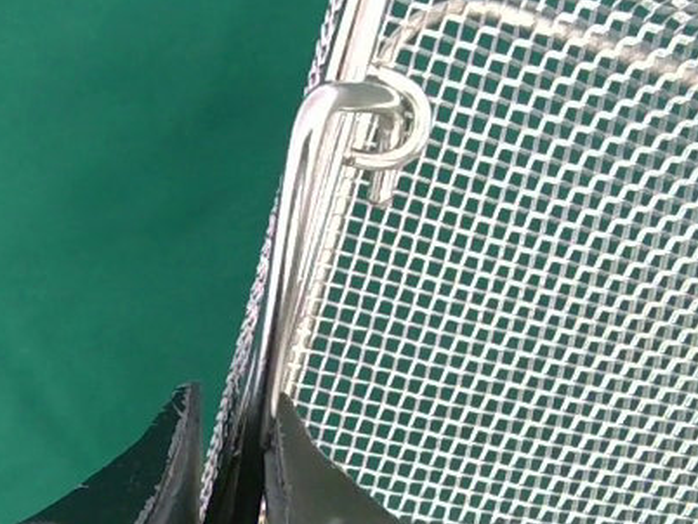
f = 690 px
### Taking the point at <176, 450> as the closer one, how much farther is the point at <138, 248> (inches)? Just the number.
6

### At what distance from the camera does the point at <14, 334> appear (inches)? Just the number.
10

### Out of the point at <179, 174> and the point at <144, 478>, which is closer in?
point at <144, 478>

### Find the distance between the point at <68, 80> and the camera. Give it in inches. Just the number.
9

